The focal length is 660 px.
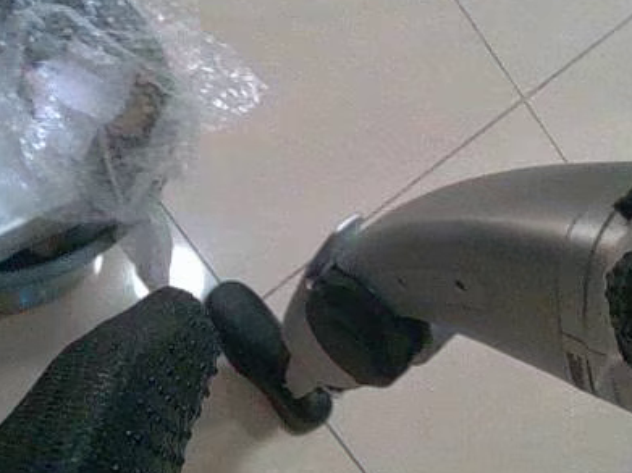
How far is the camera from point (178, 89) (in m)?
0.427

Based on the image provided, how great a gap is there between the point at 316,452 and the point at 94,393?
0.650 meters

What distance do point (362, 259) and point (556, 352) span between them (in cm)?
13.0

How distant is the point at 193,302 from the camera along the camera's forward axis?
0.323ft

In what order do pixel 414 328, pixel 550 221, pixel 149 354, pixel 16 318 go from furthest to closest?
pixel 16 318, pixel 414 328, pixel 550 221, pixel 149 354

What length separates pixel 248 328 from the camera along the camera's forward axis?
661 mm

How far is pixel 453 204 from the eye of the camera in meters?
0.281

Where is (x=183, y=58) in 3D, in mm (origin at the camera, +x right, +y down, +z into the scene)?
(-87, -117, 444)

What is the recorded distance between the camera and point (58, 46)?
426 mm

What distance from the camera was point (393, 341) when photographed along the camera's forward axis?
0.366 metres

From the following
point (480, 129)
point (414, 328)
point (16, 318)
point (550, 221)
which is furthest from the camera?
point (480, 129)

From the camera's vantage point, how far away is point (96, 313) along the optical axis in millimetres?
637

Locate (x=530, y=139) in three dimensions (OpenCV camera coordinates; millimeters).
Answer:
(301, -135, 903)

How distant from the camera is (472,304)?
28.5cm

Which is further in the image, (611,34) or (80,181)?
(611,34)

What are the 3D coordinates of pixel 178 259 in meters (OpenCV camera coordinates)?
(-0.139, 0.024, 0.679)

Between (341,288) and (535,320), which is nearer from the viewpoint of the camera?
(535,320)

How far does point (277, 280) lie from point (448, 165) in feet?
0.932

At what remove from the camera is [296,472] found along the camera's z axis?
2.202ft

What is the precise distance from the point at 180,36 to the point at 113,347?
403 millimetres

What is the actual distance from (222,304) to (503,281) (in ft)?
1.465

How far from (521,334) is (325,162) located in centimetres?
52.0

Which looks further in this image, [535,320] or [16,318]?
[16,318]
